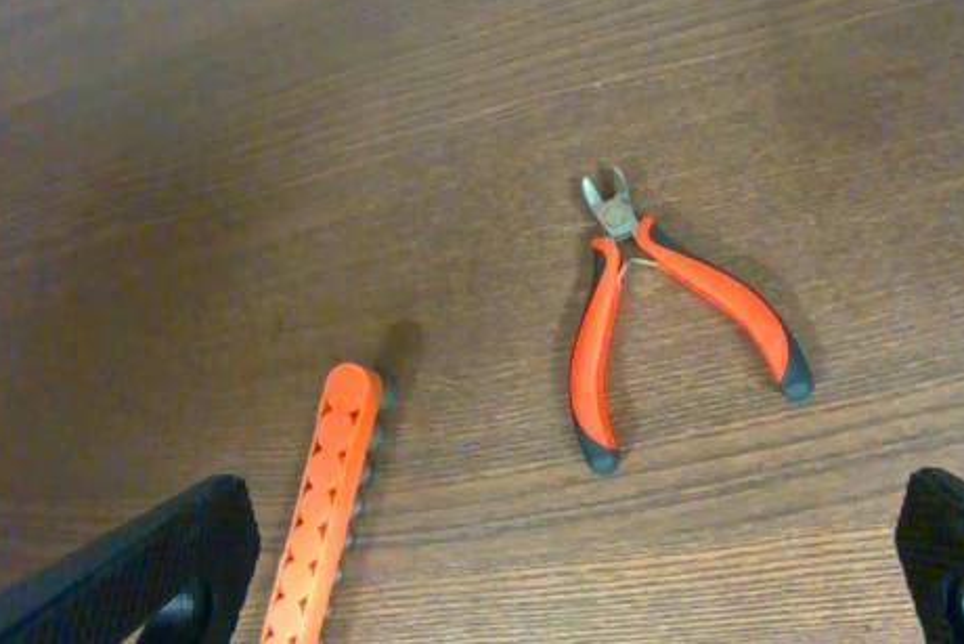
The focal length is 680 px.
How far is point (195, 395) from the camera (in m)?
0.302
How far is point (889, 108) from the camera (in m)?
0.242
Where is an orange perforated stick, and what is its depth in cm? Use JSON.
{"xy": [355, 389], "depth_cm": 25.3}
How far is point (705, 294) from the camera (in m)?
0.235
